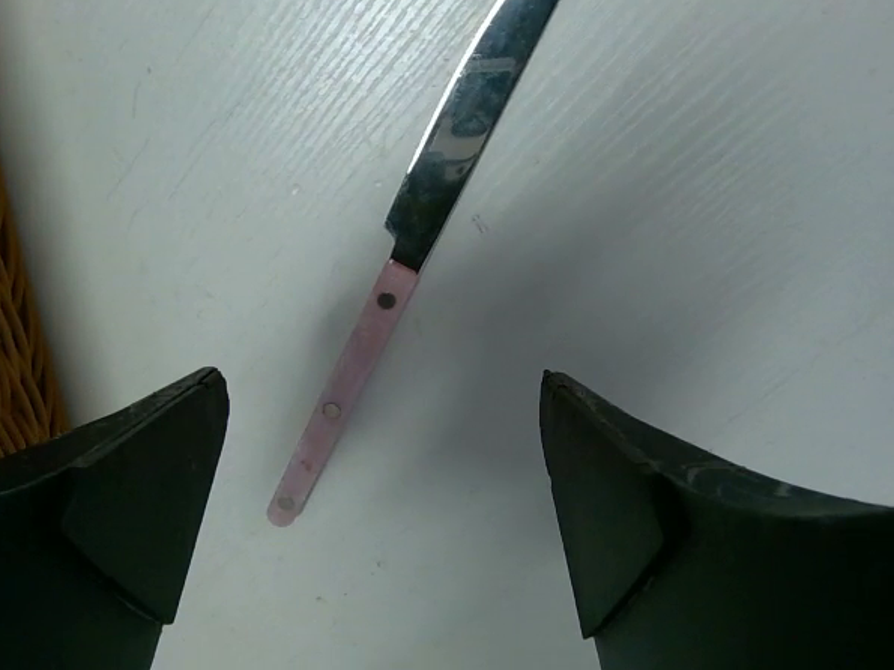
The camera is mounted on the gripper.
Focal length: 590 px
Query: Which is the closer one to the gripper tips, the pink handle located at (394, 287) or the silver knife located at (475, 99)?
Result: The pink handle
